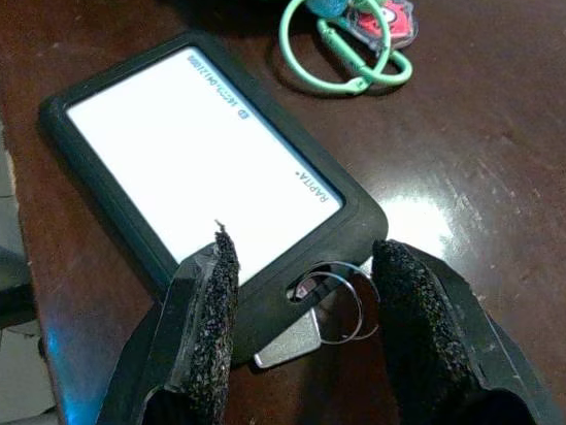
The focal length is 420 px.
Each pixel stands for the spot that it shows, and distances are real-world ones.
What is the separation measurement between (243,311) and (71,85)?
102mm

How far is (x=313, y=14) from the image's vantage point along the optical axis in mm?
167

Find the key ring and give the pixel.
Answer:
(338, 298)

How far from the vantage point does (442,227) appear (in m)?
0.135

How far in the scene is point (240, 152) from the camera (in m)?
0.130

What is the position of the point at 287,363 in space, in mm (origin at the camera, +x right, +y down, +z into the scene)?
(1, 40, 110)

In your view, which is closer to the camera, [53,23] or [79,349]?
[79,349]

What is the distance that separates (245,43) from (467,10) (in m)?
0.101

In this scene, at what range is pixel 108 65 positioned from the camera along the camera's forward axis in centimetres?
15.0

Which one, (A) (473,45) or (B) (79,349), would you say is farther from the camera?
(A) (473,45)

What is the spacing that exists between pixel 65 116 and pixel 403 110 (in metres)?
0.116

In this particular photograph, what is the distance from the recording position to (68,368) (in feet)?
0.342

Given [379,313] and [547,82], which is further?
[547,82]

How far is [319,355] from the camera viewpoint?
4.42 inches

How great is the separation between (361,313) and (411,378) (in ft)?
0.115

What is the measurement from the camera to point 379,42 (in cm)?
16.0

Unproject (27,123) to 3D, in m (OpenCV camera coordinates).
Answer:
(-0.084, -0.029, 0.133)

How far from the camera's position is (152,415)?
62 mm
